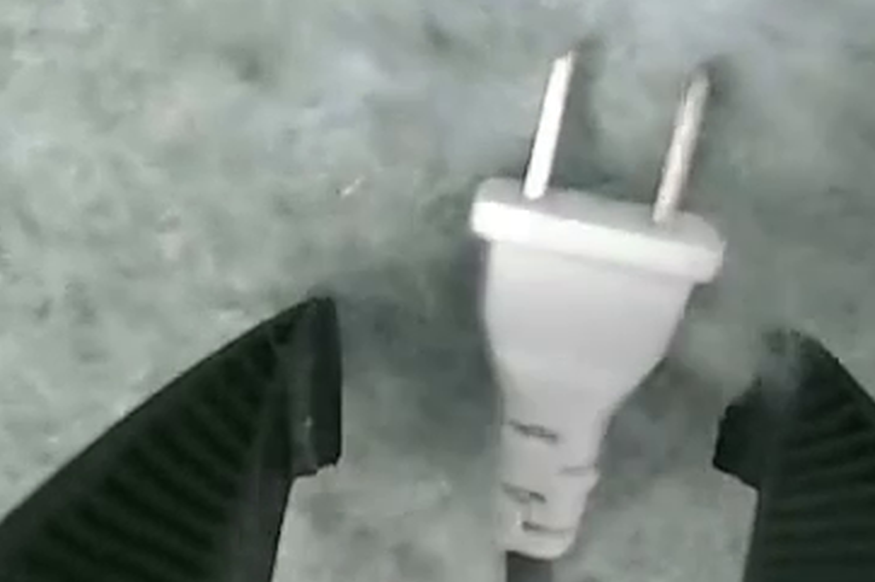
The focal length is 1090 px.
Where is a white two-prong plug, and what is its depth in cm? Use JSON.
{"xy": [588, 274], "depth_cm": 11.4}
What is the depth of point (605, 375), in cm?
11.9
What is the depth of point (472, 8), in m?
0.109
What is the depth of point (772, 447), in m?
0.107
